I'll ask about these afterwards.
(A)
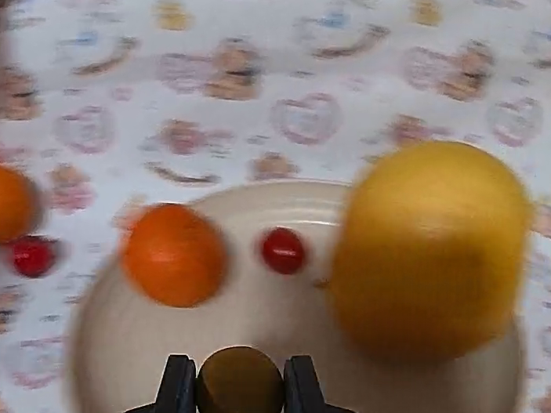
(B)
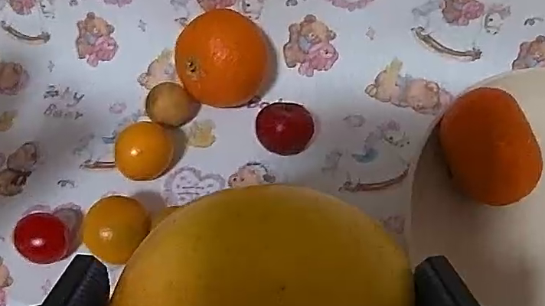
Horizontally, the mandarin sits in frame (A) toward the left.
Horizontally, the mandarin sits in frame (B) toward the right.
